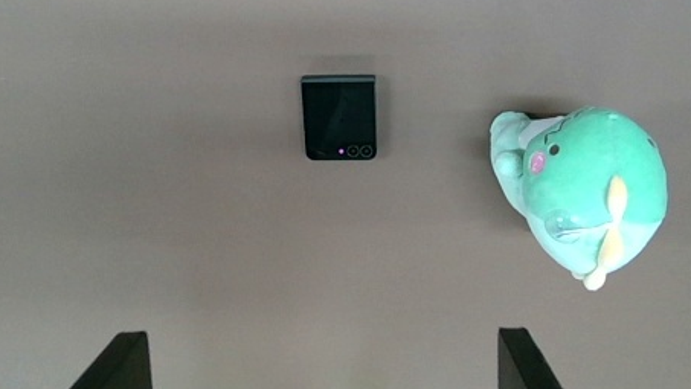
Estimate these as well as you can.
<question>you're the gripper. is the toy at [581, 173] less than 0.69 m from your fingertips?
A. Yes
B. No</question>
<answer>A</answer>
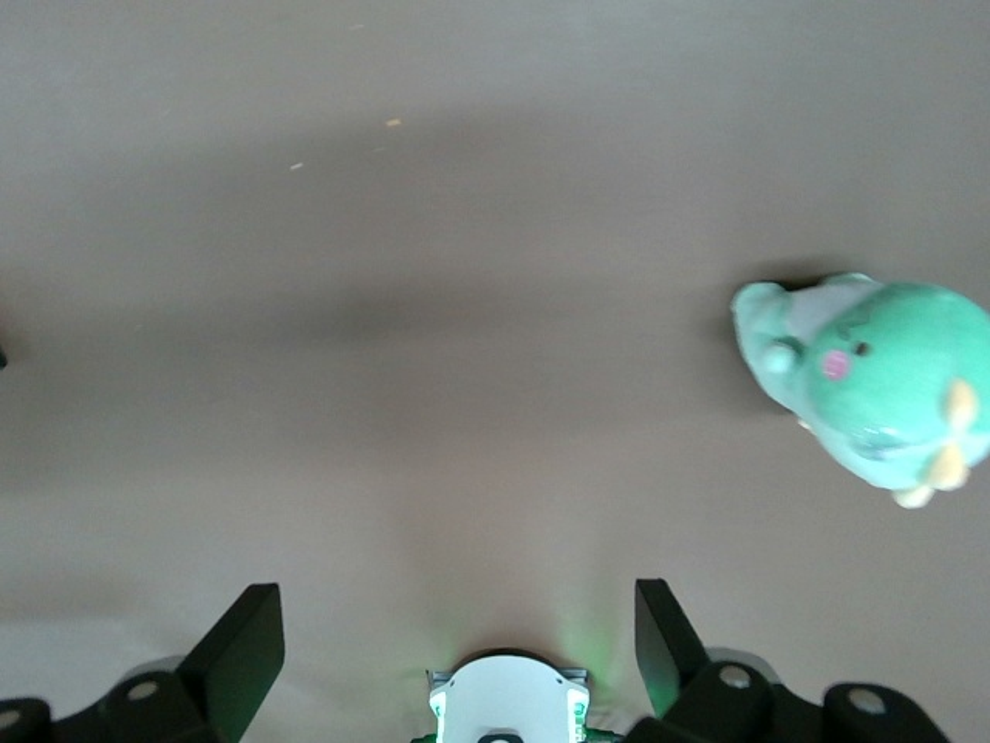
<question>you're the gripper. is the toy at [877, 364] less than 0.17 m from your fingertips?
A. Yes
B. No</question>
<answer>B</answer>
